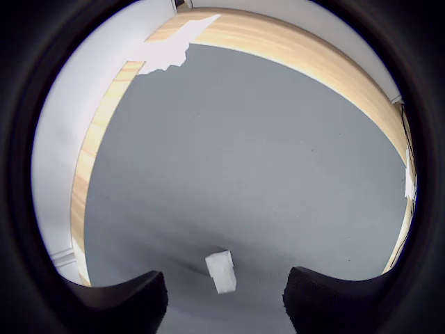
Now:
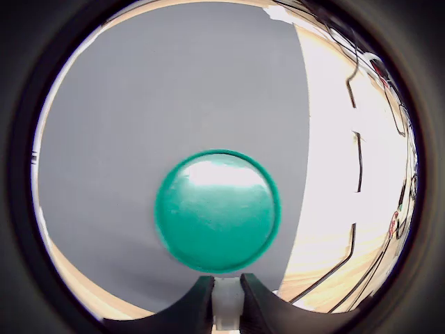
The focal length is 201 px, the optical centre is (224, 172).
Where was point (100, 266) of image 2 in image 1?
out of view
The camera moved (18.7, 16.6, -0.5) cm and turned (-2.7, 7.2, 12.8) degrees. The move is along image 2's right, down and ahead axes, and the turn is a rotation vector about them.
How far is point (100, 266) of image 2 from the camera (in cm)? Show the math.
Match in image 1: out of view, so can't triangulate
Depth ~ 12.2 cm
